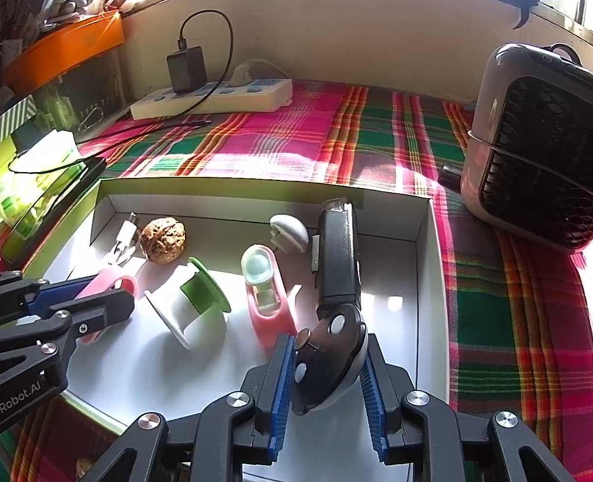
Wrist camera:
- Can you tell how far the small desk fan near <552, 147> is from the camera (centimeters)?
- ~11.8 cm
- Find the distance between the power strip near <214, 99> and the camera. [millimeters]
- ~350 mm
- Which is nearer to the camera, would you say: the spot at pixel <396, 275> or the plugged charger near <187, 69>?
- The spot at pixel <396, 275>
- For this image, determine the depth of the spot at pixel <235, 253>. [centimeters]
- ~17.8 cm
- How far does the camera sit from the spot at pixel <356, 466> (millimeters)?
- ~92 mm
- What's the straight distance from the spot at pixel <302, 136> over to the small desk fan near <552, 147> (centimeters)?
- ~22.6 cm
